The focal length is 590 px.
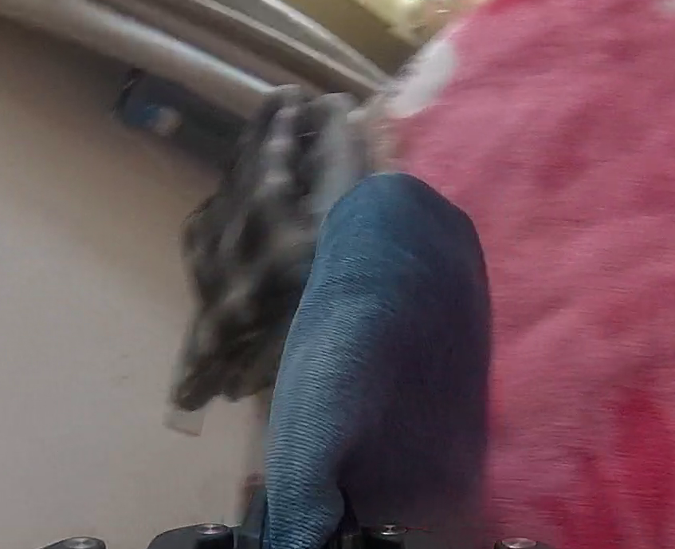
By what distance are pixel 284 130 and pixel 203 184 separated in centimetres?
113.5

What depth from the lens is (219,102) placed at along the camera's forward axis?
56.30 inches

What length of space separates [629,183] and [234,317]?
0.300m

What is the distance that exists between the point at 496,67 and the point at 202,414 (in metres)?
1.080

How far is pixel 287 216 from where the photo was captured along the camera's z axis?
0.443m

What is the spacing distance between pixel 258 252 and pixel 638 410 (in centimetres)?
28.3

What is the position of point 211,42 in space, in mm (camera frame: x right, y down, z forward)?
(-310, -603, 1425)

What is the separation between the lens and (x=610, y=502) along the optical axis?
24.9 centimetres

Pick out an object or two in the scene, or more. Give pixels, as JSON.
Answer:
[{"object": "jeans", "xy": [380, 323]}]

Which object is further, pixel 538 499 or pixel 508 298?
pixel 508 298

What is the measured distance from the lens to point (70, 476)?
107.8cm

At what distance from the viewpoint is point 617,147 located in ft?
1.125

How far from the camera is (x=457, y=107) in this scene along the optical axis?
51.6 cm

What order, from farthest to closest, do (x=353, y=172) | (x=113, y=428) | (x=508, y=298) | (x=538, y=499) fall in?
(x=113, y=428), (x=353, y=172), (x=508, y=298), (x=538, y=499)

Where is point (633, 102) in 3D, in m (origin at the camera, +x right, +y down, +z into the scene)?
(0.191, -0.117, 0.343)

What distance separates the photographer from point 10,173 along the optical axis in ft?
4.188

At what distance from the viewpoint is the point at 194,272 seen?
24.80 inches

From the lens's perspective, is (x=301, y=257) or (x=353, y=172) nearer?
(x=301, y=257)
